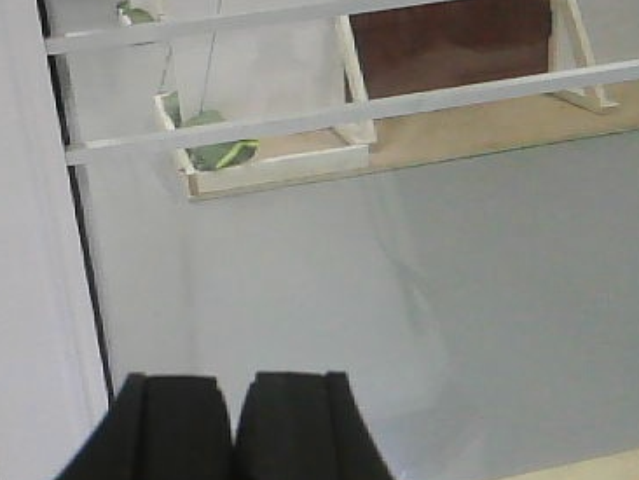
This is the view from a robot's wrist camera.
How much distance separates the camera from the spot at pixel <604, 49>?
About 513 mm.
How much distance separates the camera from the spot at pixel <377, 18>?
About 509 mm.
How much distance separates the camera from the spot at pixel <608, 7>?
About 506 mm.
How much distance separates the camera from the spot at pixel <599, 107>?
About 528 mm.
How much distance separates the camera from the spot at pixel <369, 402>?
About 610 mm.
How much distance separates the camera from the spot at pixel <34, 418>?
About 515 mm.
